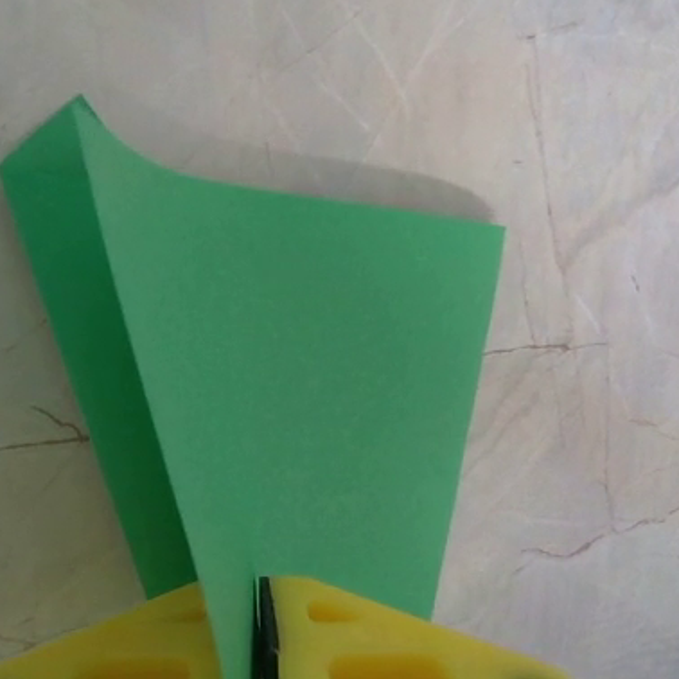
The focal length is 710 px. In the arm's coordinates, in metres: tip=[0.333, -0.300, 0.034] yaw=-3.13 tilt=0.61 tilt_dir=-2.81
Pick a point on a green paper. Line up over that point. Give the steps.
Green paper: at (281, 397)
Going straight down, the gripper lands at: (216, 572)
Gap right in the picture ~ 0.013 m
Gap up in the picture ~ 0.024 m
Picture right, in the arm's axes = (cos(yaw), sin(yaw)) = (cos(-3.13), sin(-3.13)) = (-1.000, -0.012)
Picture up, in the arm's axes = (-sin(yaw), cos(yaw)) = (0.012, -1.000)
Move = gap right * picture right + gap up * picture up = 0.013 * (-1.000, -0.012) + 0.024 * (0.012, -1.000) = (-0.013, -0.024) m
New position = tip + move = (0.333, -0.300) + (-0.013, -0.024) = (0.320, -0.324) m
Length of the move = sqrt((-0.013)**2 + (-0.024)**2) = 0.027 m
Lined up to begin with (within 0.02 m)? 0.027 >= 0.02, so no
